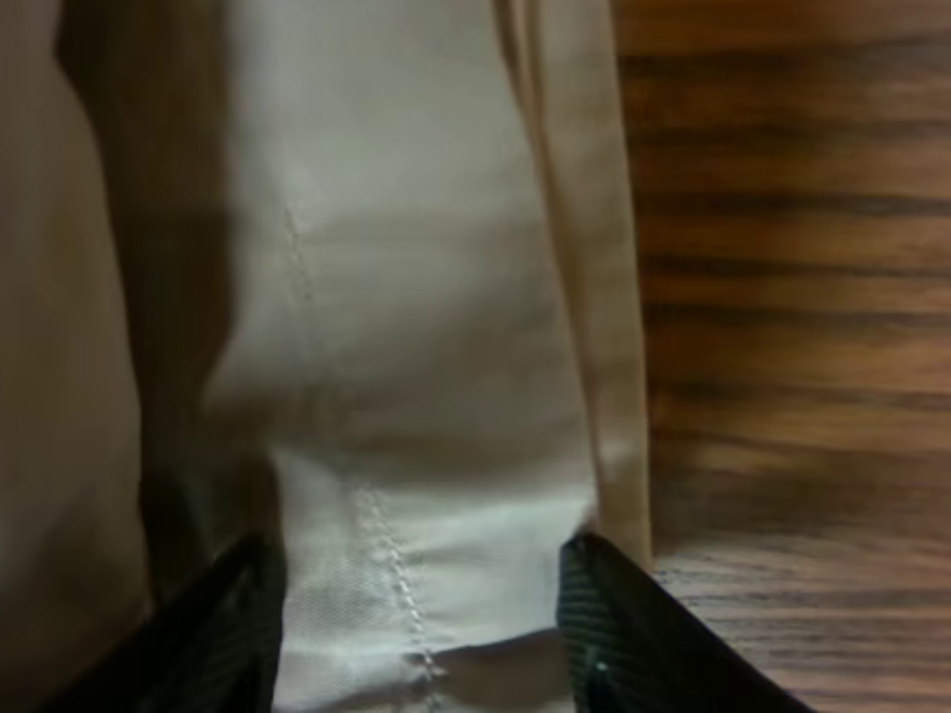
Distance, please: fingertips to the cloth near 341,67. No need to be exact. Estimated at 0.06 meters.
